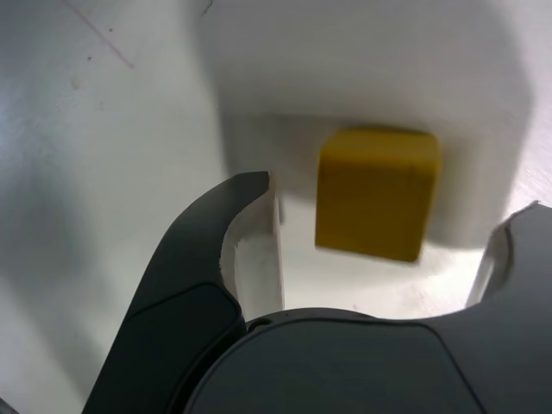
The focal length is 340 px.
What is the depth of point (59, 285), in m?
0.288
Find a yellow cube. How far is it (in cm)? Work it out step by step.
Position in the image: (377, 194)
Opposite edges: (317, 181), (432, 200)
Size in pixels = √((432 − 317)² + (200 − 181)²) = 117 px
True size ≈ 4.0 cm
Distance from the camera = focal length × true size ÷ size in pixels = 340 × 4.0 ÷ 117 = 11.6 cm
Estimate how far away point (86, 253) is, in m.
0.253
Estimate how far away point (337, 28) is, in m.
0.130
